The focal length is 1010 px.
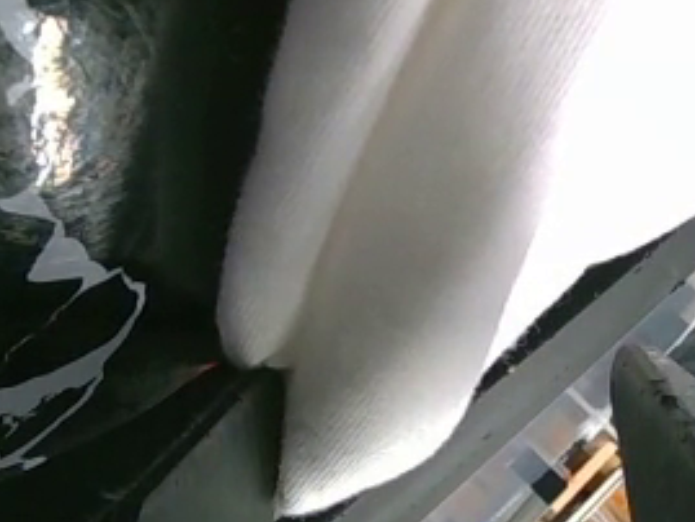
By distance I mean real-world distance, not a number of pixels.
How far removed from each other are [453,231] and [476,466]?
1.156ft

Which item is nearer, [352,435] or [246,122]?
[246,122]

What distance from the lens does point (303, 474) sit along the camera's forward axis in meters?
0.13

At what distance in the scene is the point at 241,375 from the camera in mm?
124

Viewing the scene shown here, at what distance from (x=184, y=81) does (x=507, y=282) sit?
0.135 feet

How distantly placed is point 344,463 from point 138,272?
0.122 ft

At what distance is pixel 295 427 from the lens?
0.13 m

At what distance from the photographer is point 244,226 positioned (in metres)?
0.11

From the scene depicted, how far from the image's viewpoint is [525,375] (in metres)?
0.37

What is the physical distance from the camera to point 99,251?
101 mm

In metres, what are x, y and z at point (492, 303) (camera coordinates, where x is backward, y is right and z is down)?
(-0.109, 0.016, 0.005)

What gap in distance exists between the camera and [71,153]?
86 millimetres

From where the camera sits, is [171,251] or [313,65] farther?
[171,251]

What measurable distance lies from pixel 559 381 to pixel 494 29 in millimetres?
377

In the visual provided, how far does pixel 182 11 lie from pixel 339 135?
19mm

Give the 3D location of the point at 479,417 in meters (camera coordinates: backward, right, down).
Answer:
(-0.350, 0.046, 0.054)

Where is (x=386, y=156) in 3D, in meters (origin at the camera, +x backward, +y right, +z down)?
(-0.097, 0.004, -0.010)

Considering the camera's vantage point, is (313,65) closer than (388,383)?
Yes

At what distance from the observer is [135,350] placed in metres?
0.12

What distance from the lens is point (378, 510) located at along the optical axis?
335 millimetres

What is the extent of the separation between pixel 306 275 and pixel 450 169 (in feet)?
0.07
